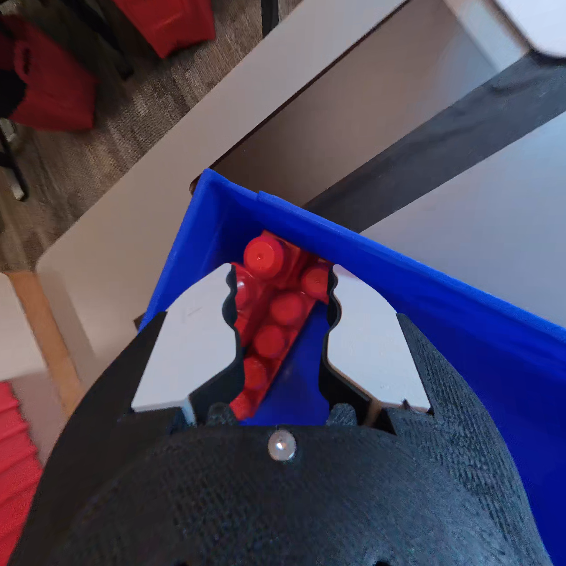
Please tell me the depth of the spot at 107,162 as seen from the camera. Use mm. 1261 mm
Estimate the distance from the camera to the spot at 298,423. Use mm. 224 mm
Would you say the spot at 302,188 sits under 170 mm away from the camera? no
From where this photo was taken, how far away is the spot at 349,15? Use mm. 196 mm
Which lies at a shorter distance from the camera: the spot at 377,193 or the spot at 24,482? the spot at 377,193
